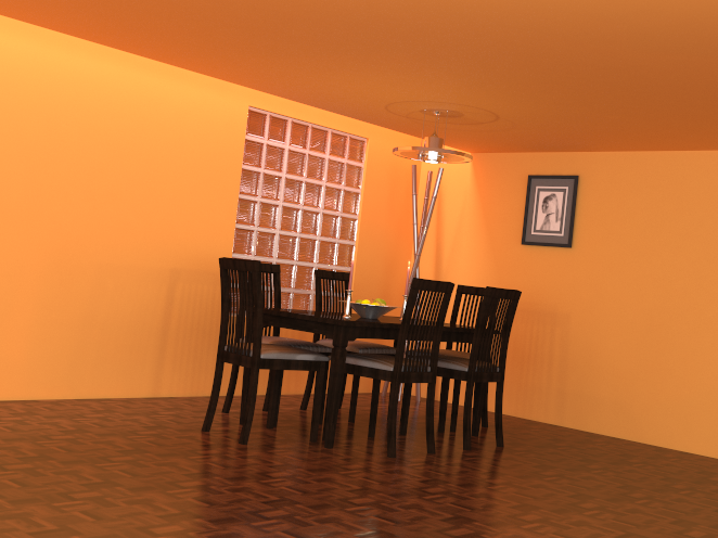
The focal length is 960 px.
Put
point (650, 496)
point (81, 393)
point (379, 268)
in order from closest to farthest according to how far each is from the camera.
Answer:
point (650, 496) → point (81, 393) → point (379, 268)

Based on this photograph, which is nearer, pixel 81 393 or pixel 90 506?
pixel 90 506

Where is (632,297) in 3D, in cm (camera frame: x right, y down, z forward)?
(163, 17, 574)

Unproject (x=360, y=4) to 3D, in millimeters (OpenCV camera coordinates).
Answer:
(5, -918, 3327)

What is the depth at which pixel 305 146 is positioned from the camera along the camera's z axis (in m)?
6.03

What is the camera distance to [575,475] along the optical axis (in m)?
4.33

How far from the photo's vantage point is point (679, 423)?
18.0 feet

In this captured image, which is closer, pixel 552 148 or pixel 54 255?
pixel 54 255

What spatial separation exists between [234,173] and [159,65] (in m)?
0.78

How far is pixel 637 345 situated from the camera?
5.71 m

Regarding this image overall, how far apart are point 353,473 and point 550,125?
93.9 inches

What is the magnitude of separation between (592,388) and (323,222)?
6.45 ft

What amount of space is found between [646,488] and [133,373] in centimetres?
267

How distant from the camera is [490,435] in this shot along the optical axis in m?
5.27

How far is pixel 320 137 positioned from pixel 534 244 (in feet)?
5.03

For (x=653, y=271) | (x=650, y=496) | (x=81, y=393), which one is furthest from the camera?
(x=653, y=271)

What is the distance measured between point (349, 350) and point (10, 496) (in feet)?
8.31

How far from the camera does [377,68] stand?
4.30m

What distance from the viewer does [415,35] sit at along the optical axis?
12.0 feet

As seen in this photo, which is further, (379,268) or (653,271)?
(379,268)

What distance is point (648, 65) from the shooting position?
3748mm

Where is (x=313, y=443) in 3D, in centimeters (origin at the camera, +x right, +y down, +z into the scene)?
(-21, 80, 441)

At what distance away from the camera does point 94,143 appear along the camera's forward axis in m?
4.89
